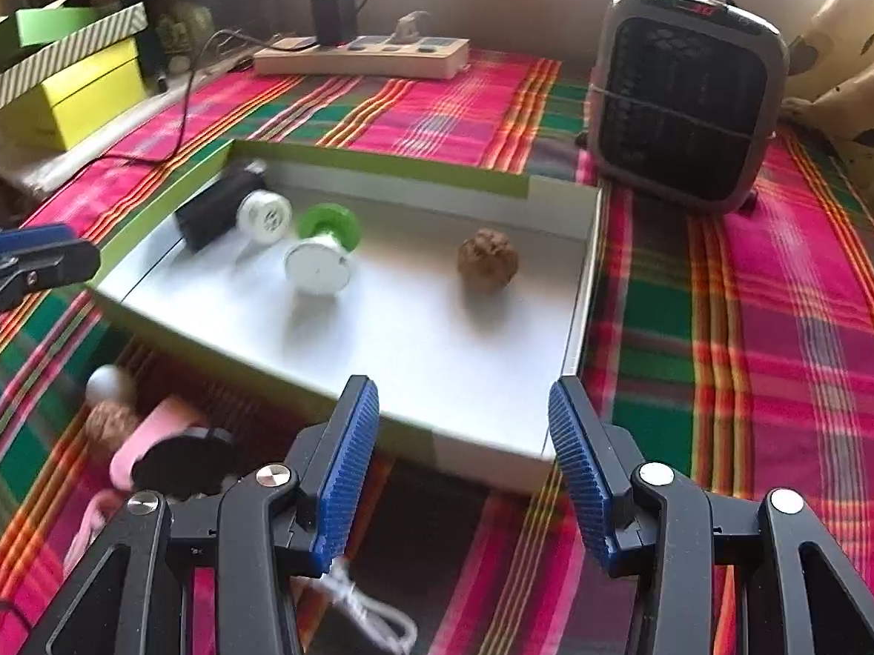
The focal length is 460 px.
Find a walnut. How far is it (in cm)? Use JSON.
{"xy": [489, 261], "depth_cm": 20.6}
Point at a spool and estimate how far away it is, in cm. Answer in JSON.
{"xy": [328, 228], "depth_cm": 21.8}
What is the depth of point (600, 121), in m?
0.268
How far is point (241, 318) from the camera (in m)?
0.207
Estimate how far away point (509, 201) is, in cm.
24.2
